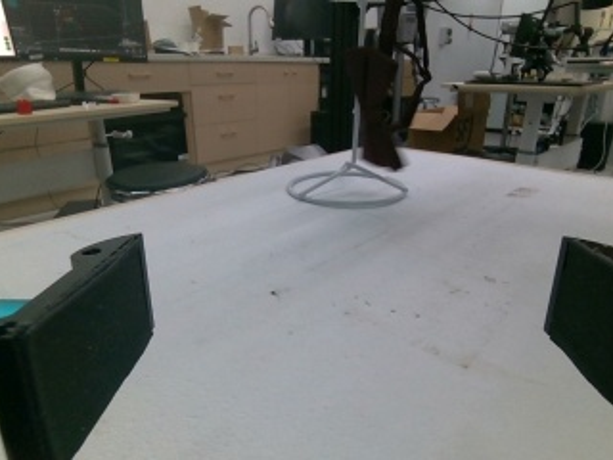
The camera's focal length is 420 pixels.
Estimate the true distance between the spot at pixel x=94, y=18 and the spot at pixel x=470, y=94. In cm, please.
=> 189.5 centimeters
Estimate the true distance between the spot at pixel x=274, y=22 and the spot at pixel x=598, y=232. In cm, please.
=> 356.8 centimeters
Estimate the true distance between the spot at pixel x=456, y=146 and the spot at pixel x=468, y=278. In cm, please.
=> 224.5 centimeters
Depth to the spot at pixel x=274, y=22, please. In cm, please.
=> 343.6 centimeters
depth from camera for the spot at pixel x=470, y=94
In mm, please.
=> 2311 millimeters
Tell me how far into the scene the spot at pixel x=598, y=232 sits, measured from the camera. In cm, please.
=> 36.3 centimeters
